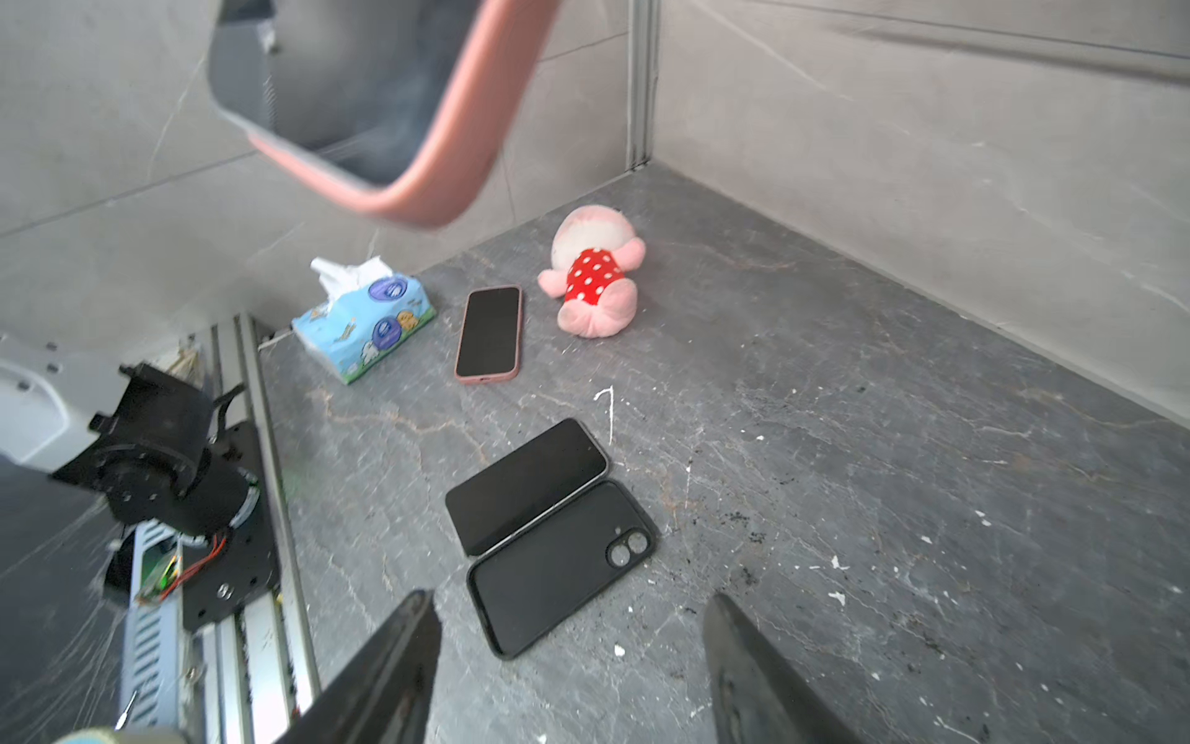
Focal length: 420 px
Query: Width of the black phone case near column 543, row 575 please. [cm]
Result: About 7.2cm
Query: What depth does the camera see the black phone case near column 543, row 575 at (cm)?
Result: About 33.7cm
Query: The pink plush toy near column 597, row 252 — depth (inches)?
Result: About 19.4in
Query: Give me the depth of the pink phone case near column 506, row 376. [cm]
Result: About 46.6cm
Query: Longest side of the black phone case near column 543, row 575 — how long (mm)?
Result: About 152mm
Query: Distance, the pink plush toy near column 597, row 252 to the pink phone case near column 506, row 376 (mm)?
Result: About 173mm
